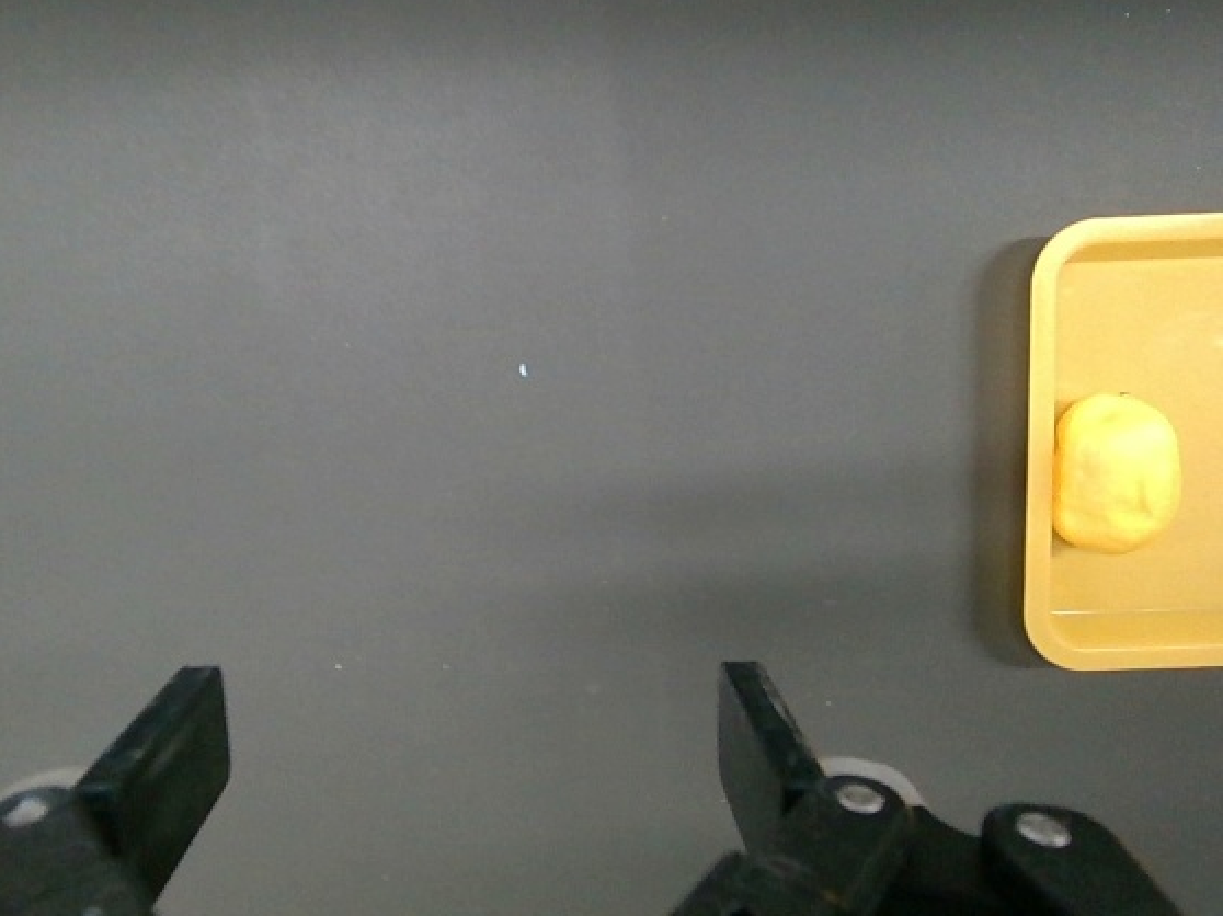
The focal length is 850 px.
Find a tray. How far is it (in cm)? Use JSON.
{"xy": [1112, 259], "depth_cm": 49.4}
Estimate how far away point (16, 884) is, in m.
0.09
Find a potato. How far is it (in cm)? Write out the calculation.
Pixel: (1116, 474)
Endpoints: (1116, 395), (1116, 551)
Apparent size = 551 - 395 = 156 px
True size: about 8.8 cm
Depth = focal length * true size / apparent size = 850 * 8.8 / 156 = 47.9 cm
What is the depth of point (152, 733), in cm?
12.5
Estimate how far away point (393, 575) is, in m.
0.53
